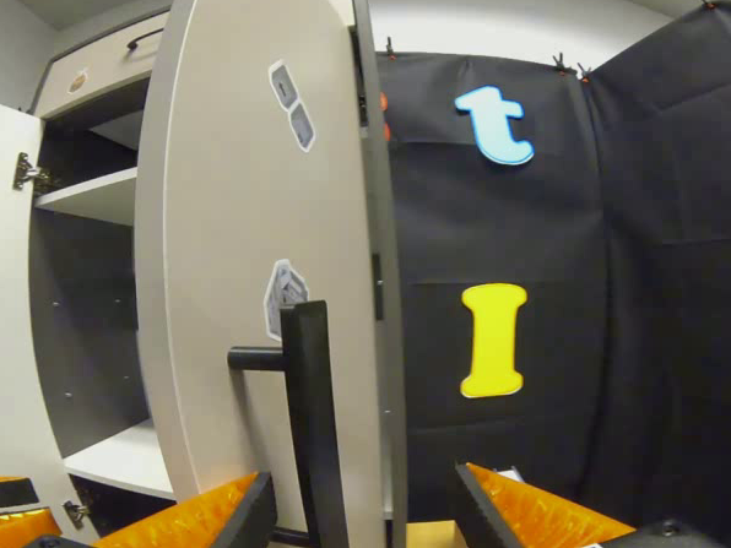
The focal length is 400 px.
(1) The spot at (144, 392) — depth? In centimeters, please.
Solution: It's 63.7 centimeters away.
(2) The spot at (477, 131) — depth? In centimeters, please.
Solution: It's 87.8 centimeters away.
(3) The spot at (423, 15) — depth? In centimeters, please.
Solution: It's 96.4 centimeters away.
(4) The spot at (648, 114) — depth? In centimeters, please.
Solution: It's 71.3 centimeters away.
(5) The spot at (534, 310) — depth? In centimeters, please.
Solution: It's 84.3 centimeters away.
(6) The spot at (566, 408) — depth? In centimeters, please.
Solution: It's 81.5 centimeters away.
